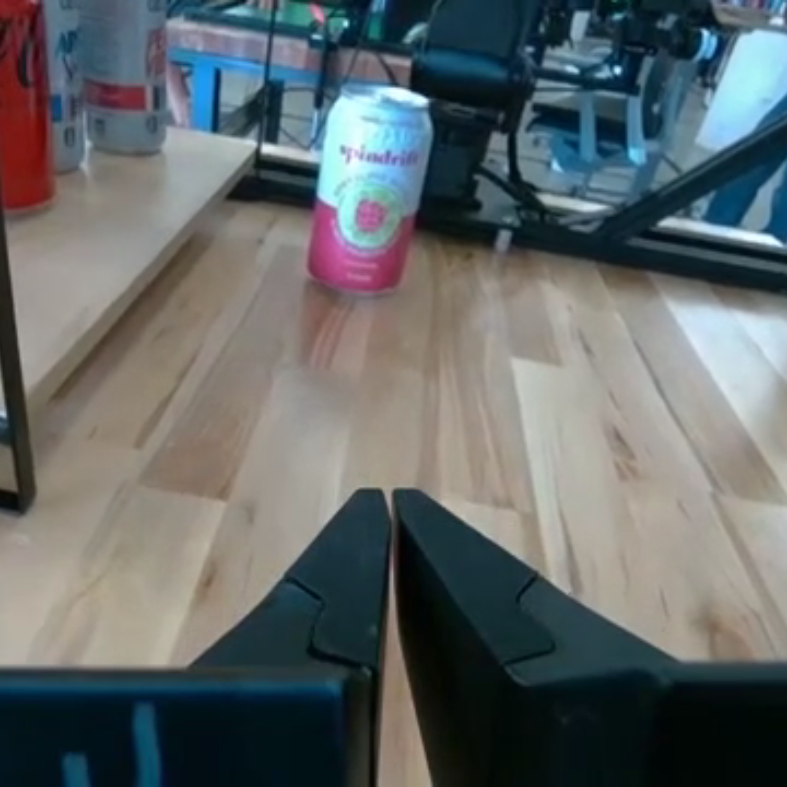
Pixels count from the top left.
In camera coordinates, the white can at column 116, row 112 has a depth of 19.4 inches.
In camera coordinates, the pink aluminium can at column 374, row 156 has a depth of 16.4 inches.
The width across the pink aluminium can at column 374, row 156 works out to 2.4 inches.
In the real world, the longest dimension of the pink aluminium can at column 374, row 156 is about 4.9 inches.
